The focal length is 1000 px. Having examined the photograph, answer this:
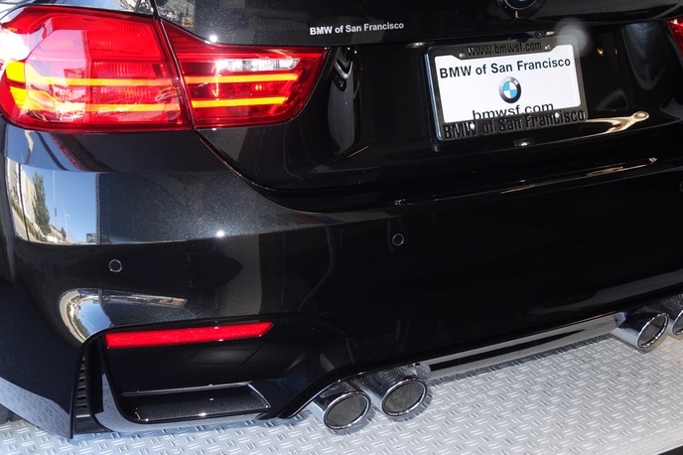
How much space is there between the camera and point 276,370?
1.52 metres

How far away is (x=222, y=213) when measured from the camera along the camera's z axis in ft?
4.70

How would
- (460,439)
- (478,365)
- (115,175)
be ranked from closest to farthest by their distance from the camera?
(115,175) < (478,365) < (460,439)

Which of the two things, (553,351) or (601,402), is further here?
(601,402)

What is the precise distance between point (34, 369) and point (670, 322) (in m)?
1.16

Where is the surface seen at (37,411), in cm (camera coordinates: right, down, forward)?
(-47, 29, 163)

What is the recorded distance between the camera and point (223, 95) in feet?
4.69

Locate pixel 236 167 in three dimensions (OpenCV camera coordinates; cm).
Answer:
(-15, -9, 145)

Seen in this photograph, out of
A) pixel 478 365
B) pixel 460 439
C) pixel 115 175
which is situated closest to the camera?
pixel 115 175

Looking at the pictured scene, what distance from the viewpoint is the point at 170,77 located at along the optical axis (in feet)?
4.65

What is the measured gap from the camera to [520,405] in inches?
93.5

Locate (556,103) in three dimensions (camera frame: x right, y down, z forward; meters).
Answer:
(0.36, -0.21, 1.64)

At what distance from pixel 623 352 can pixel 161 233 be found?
1.61m

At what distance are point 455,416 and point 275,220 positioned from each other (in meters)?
1.06

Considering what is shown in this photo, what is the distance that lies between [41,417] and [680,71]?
124 centimetres

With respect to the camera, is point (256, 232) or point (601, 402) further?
point (601, 402)

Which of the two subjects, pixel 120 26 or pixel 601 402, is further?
pixel 601 402

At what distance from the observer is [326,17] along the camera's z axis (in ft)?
4.74

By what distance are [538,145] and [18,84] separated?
0.82 m

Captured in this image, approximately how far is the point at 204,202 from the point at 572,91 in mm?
654

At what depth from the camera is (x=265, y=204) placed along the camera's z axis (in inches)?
57.1

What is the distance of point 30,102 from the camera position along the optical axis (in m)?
1.47

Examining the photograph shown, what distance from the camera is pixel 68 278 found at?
4.77 ft
